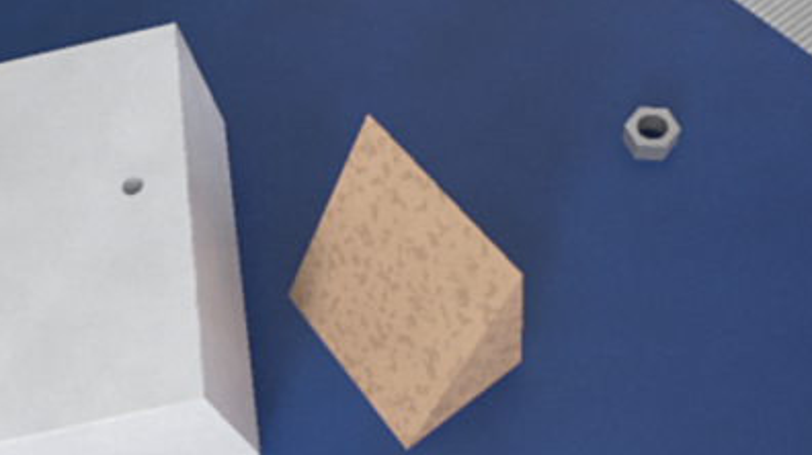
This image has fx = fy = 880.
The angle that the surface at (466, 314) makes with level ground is 54 degrees.
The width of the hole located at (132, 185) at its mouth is 0.7 centimetres.
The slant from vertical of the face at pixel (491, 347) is 0 degrees.
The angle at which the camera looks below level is 60 degrees.
